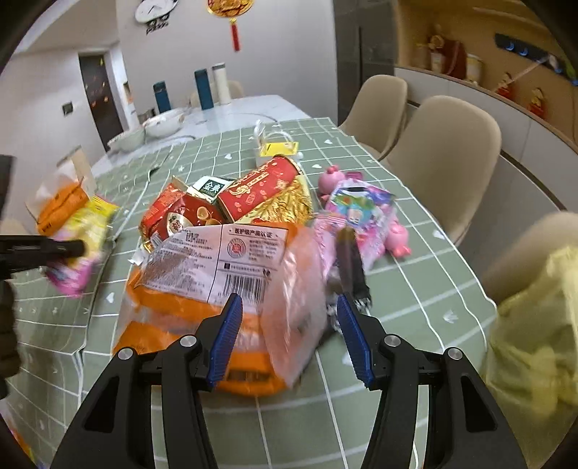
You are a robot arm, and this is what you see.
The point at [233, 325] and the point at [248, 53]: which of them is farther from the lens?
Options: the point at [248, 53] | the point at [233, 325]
the point at [248, 53]
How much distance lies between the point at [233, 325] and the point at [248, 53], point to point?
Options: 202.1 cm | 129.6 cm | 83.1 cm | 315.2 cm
202.1 cm
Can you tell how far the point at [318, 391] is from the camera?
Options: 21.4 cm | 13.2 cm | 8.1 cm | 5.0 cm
13.2 cm
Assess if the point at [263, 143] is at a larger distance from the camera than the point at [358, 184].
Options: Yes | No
Yes
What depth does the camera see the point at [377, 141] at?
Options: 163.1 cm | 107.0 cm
107.0 cm
